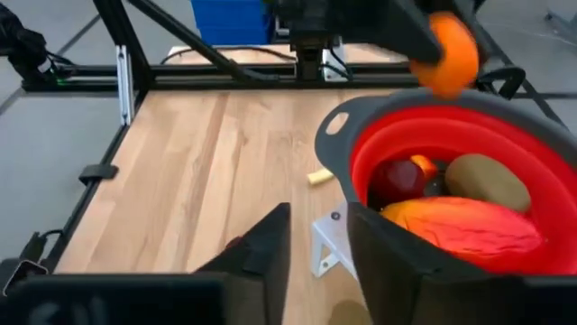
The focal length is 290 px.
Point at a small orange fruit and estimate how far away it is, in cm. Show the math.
Pixel: (447, 77)
Edge pixels: (433, 92), (462, 23)
Size in pixels = √((462 − 433)² + (92 − 23)²) = 75 px
Physical size ≈ 4.1 cm
Depth = focal length × physical size ÷ size in pixels = 290 × 4.1 ÷ 75 = 15.9 cm
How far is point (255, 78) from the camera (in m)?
0.619
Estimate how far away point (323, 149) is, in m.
0.235
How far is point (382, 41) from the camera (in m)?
0.175
